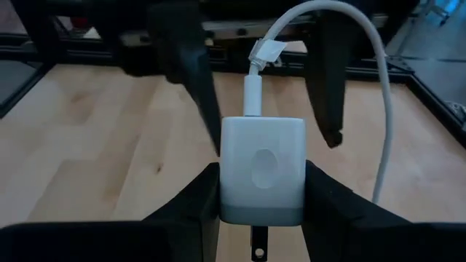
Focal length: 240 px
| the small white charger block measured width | 3cm |
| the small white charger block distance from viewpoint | 9cm |
